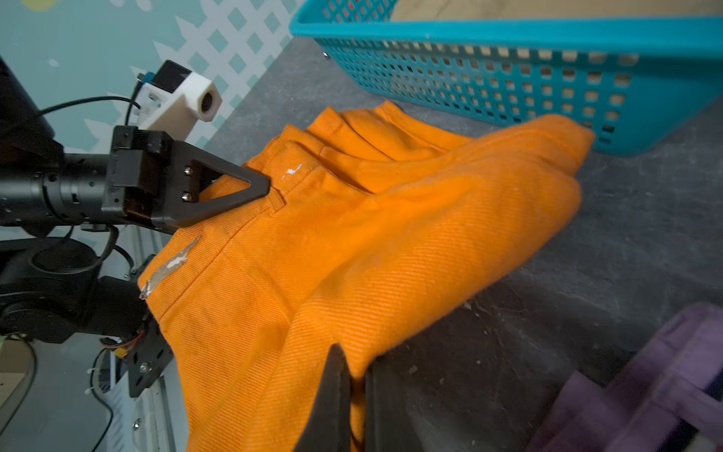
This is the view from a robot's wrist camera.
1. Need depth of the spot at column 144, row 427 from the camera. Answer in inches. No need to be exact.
10 in
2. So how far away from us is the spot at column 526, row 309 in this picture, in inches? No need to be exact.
6 in
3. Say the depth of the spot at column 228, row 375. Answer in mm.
170 mm
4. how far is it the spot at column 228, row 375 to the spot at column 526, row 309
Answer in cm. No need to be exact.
20 cm
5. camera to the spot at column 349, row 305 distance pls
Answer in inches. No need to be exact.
3 in
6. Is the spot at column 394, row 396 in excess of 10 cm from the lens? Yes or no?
No
